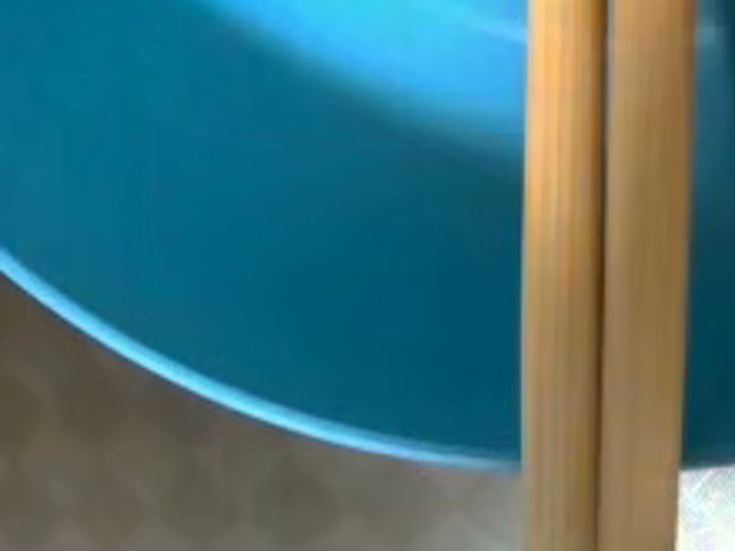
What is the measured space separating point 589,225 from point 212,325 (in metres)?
0.046

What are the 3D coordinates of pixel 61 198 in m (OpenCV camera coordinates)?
(-0.033, -0.008, 0.131)

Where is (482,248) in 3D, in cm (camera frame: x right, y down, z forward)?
(1.4, -0.3, 13.2)

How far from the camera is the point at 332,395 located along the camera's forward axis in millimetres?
110

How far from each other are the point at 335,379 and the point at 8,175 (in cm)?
4.6

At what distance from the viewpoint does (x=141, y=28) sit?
0.151 metres

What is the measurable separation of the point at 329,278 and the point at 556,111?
42 mm

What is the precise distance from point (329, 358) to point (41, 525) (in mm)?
101

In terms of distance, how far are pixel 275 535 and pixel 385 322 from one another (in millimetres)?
67

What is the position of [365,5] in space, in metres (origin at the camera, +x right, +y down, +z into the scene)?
(0.000, -0.037, 0.152)

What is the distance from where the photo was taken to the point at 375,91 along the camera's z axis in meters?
0.151

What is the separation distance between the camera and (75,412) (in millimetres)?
190

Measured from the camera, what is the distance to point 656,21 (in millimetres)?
89

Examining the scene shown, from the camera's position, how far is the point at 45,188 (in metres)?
0.131

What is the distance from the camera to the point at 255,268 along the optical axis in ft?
0.417

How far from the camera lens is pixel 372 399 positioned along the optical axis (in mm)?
110

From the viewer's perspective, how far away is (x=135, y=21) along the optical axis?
152mm
